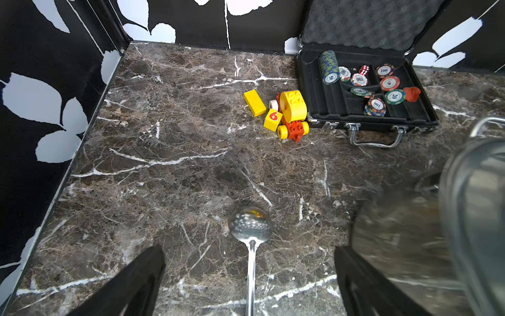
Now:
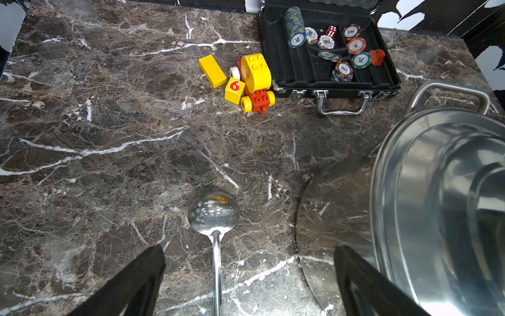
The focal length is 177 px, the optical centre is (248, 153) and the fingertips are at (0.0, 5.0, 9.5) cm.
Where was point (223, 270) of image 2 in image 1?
[255, 280]
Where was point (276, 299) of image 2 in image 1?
out of view
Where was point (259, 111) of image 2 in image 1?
[293, 138]
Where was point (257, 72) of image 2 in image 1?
[294, 105]
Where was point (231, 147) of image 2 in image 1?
[267, 168]
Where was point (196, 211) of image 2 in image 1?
[235, 221]
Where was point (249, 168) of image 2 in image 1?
[282, 189]
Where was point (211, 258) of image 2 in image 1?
[245, 266]
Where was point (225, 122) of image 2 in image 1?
[263, 146]
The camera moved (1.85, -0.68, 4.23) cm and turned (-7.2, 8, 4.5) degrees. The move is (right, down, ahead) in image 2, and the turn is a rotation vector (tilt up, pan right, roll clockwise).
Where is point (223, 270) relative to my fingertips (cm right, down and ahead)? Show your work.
Match in image 1: (255, 280)
Lens distortion: small
Without the rotation = (255, 280) rotated by (7.2, -8, -4.5) degrees = (239, 249)
Disparity in y = 249 - 270 = -21 px
Pixels from centre = 249 - 153 = 96 px
Depth = (focal length * move down - pixels from centre * move ahead) / disparity = (177 * (-0.68) - 96 * 4.23) / (-21) = (-120.36 - 406.08) / (-21) = -526.44 / (-21) = 25.1 cm
Right of the camera: about -3.5 cm
Down from the camera: about 15.6 cm
Offset = (right, down, depth) - fingertips = (-3.5, 15.6, 25.1) - (0.0, 5.0, 9.5) = (-3.5, 10.6, 15.6) cm
Between the fingers? no
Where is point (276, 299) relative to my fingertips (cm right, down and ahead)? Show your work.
Match in image 1: out of view, so can't triangulate
Estimated depth: about 25.2 cm
Right of the camera: about 4.0 cm
Down from the camera: about 19.5 cm
Offset = (right, down, depth) - fingertips = (4.0, 19.5, 25.2) - (0.0, 5.0, 9.5) = (4.0, 14.5, 15.7) cm
Between the fingers? no
